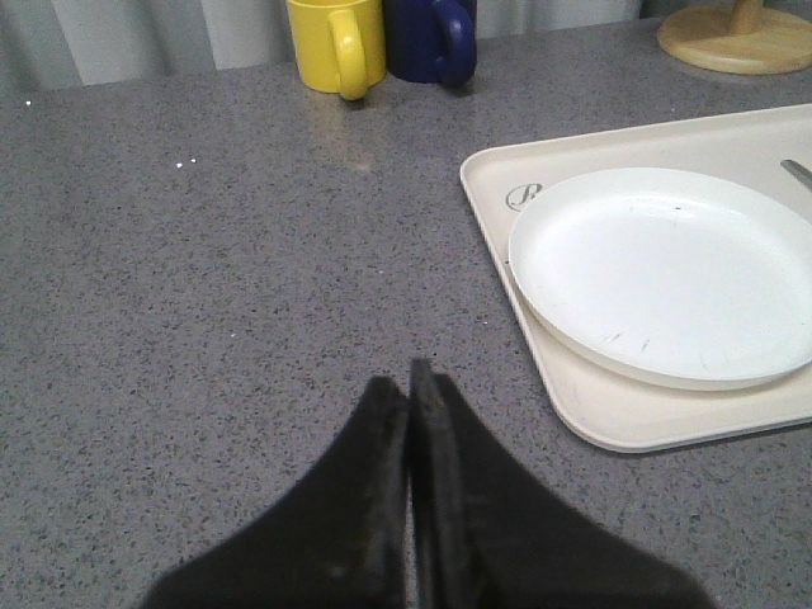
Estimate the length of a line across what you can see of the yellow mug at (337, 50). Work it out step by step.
True size: about 8.2 cm
Endpoints: (296, 50), (385, 50)
Size in pixels = 385 - 296 = 89 px
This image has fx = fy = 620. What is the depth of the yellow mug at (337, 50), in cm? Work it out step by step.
Depth = focal length * true size / size in pixels = 620 * 8.2 / 89 = 57.1 cm
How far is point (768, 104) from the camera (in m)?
0.530
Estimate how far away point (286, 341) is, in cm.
35.9
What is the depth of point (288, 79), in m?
0.619
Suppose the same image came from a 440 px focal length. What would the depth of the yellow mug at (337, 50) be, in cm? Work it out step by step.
Depth = focal length * true size / size in pixels = 440 * 8.2 / 89 = 40.5 cm
